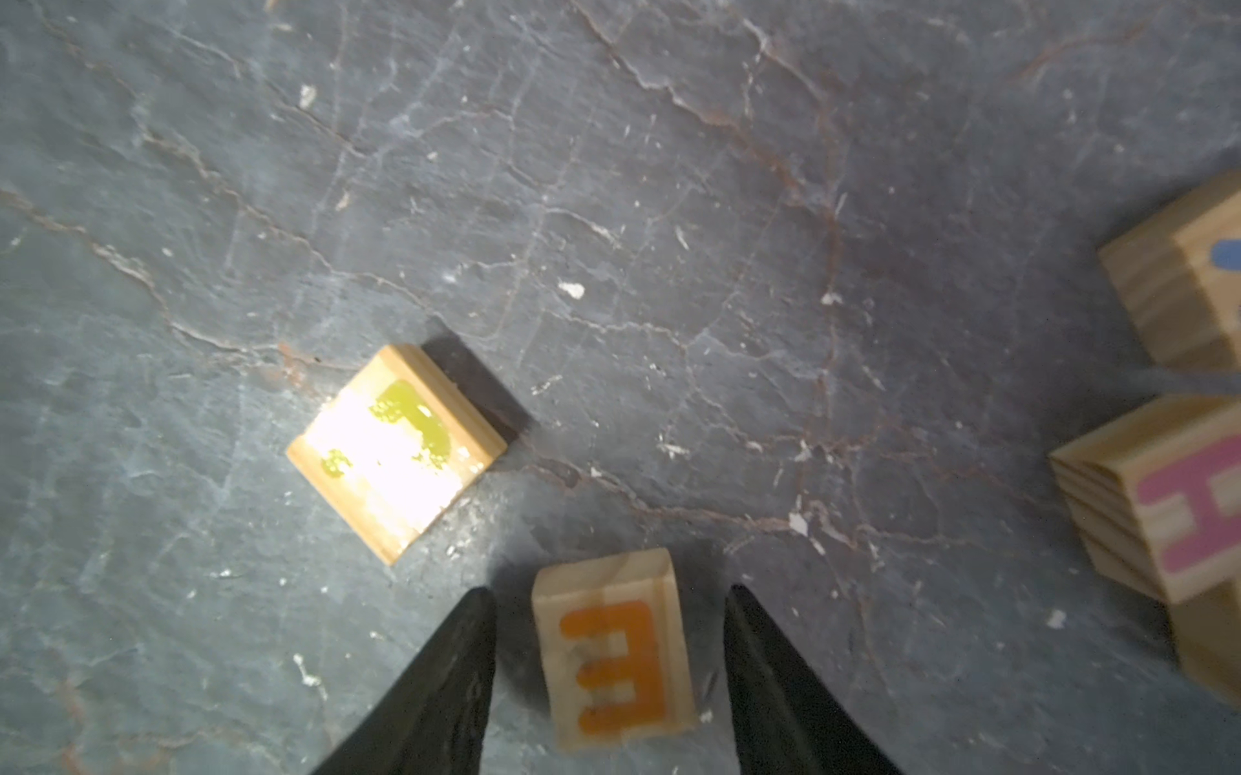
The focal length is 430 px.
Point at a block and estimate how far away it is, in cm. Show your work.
Position in the image: (398, 445)
Edges: (339, 392), (450, 503)
Size in the image = √((450 - 339)² + (503 - 392)²) = 157 px
Physical size ≈ 2.9 cm
Distance = focal length × physical size / size in the image = 430 × 2.9 / 157 = 7.9 cm
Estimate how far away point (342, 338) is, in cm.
9.8
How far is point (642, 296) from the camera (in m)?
0.098
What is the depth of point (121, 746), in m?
0.102
